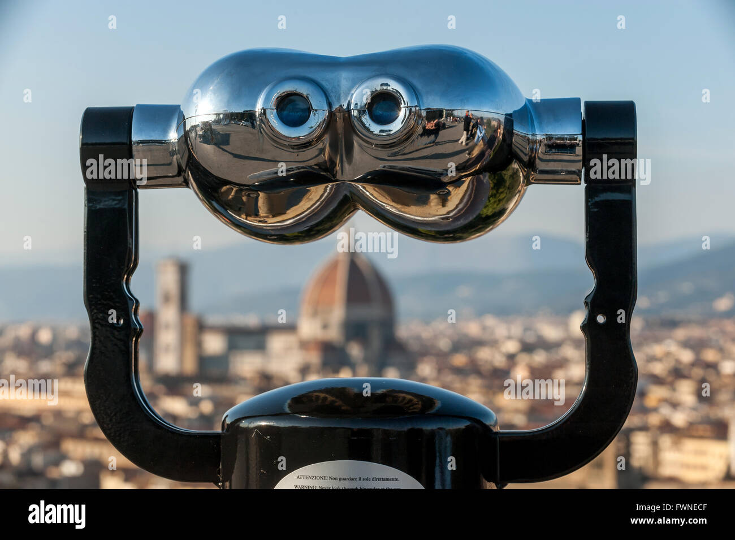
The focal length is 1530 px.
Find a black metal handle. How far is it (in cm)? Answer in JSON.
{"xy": [602, 301], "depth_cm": 115.9}
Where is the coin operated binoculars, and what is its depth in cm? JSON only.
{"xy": [305, 191], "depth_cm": 115.0}
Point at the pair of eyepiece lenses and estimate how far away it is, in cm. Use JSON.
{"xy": [302, 109], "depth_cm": 110.7}
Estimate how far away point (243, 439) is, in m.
1.121
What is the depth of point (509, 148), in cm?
113.8
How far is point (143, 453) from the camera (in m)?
1.189
